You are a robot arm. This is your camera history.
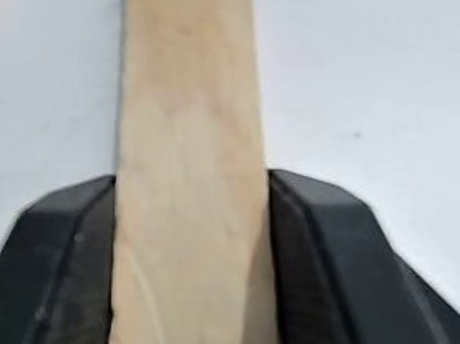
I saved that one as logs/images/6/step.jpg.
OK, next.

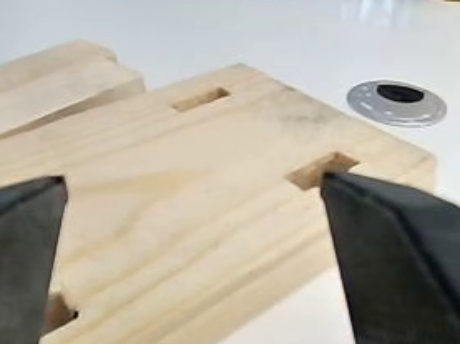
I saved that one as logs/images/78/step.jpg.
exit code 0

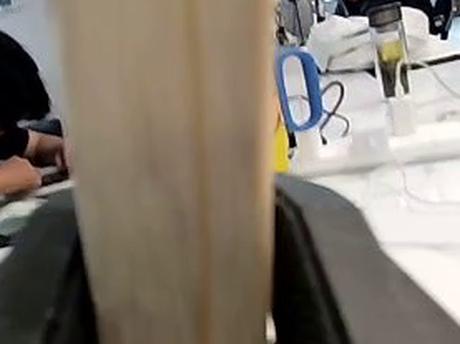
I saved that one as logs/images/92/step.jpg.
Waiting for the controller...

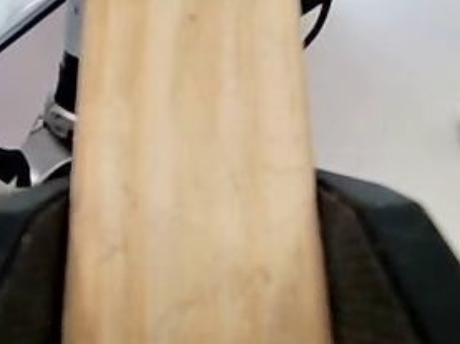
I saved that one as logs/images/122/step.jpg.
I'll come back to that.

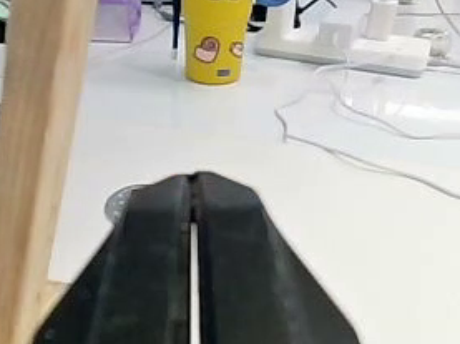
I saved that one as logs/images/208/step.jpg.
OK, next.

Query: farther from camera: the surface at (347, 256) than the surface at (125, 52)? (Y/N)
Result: N
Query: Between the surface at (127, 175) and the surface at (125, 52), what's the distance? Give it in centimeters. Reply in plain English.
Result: It comes to 28 cm.
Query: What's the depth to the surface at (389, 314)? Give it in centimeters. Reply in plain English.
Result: It's about 27 cm away.
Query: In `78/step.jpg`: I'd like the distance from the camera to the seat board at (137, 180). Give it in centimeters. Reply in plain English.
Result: The camera is 21 cm from the seat board at (137, 180).
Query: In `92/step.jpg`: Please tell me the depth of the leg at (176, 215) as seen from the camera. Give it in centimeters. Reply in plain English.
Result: I'd estimate 6 cm.
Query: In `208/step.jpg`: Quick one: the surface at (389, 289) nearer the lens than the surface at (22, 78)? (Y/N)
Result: N
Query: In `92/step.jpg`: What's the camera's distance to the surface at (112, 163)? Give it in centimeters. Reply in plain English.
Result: 6 cm from the camera.
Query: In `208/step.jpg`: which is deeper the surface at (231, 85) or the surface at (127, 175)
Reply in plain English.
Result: Looks like the surface at (231, 85).
